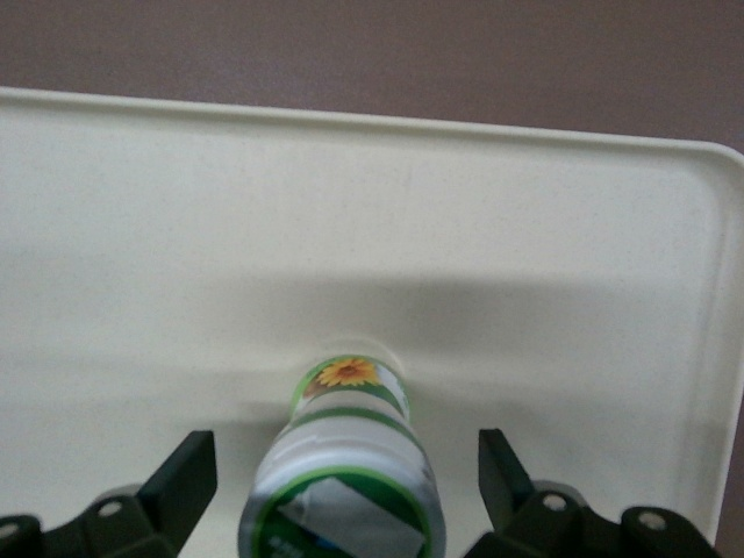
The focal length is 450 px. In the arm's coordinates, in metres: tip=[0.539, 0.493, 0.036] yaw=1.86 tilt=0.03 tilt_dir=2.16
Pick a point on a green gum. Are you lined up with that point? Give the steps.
Green gum: at (347, 465)
Spot straight below the gripper: (349, 433)
Offset right in the image: about 0.002 m
Offset up in the image: about 0.012 m, after correcting for the viewing angle (in raw pixels, the point is below the landing spot)
Image right, in the arm's axes = (cos(yaw), sin(yaw)) = (cos(1.86), sin(1.86)) = (-0.285, 0.958)
Image up, in the arm's axes = (-sin(yaw), cos(yaw)) = (-0.958, -0.285)
Move = offset right * image right + offset up * image up = 0.002 * (-0.285, 0.958) + 0.012 * (-0.958, -0.285) = (-0.012, -0.002) m
Target = tip + move = (0.539, 0.493) + (-0.012, -0.002) = (0.527, 0.491) m
Distance to move = sqrt((-0.012)^2 + (-0.002)^2) = 0.012 m
Lined up (within 0.02 m)? 0.012 < 0.02, so yes
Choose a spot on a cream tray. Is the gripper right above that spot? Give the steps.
Cream tray: at (176, 233)
Spot straight below the gripper: (349, 433)
Offset right in the image: about -0.071 m
Offset up in the image: about 0.070 m
Image right, in the arm's axes = (cos(yaw), sin(yaw)) = (cos(1.86), sin(1.86)) = (-0.285, 0.958)
Image up, in the arm's axes = (-sin(yaw), cos(yaw)) = (-0.958, -0.285)
Move = offset right * image right + offset up * image up = -0.071 * (-0.285, 0.958) + 0.070 * (-0.958, -0.285) = (-0.047, -0.088) m
Target = tip + move = (0.539, 0.493) + (-0.047, -0.088) = (0.492, 0.405) m
Distance to move = sqrt((-0.047)^2 + (-0.088)^2) = 0.100 m
Lined up (within 0.02 m)? 0.100 >= 0.02, so no
